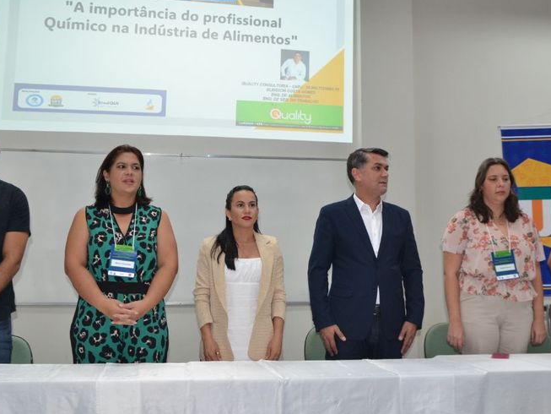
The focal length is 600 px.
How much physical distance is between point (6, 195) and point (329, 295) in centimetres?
146

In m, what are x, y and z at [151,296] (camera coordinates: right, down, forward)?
(-0.48, 0.35, 2.32)

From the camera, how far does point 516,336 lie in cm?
259

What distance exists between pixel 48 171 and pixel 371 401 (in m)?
2.81

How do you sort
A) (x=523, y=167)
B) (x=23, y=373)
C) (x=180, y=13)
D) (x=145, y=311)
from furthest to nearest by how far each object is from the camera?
1. (x=523, y=167)
2. (x=180, y=13)
3. (x=145, y=311)
4. (x=23, y=373)

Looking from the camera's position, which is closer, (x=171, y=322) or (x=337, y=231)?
(x=337, y=231)

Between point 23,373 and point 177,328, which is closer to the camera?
point 23,373

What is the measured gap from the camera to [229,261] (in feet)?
9.75

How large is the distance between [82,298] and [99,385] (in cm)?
77

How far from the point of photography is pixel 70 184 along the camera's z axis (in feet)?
12.7

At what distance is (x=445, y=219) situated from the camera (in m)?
4.76

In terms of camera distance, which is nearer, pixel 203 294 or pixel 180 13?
pixel 203 294

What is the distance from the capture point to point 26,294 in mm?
3778

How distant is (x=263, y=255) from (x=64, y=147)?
1.66 m

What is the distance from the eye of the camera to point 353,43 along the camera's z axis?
417 centimetres

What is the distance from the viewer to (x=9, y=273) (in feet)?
7.86

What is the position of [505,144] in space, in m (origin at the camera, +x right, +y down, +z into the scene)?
(1.82, -0.49, 4.72)

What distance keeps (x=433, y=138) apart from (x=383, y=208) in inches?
87.5

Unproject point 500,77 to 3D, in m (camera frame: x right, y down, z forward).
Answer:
(1.87, -1.08, 4.96)

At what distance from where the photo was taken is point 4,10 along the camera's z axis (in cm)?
375

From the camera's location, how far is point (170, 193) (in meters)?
3.98

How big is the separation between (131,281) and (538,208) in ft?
11.4

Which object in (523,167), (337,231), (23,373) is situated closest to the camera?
(23,373)
